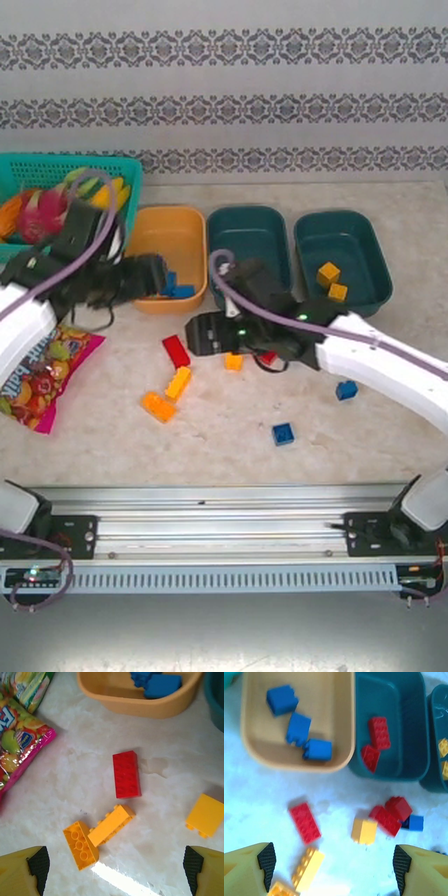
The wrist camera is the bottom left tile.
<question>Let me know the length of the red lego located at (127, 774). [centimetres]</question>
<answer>6.5 cm, roughly.</answer>
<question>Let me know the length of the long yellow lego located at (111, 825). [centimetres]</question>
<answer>6.7 cm, roughly.</answer>
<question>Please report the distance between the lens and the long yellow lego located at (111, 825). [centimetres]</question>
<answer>About 23.8 cm.</answer>
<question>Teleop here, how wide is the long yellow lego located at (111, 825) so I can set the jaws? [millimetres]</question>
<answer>That'd be about 22 mm.</answer>
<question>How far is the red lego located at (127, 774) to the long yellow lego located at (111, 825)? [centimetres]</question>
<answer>Roughly 7.1 cm.</answer>
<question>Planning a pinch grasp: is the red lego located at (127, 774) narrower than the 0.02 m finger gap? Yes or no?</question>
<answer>no</answer>
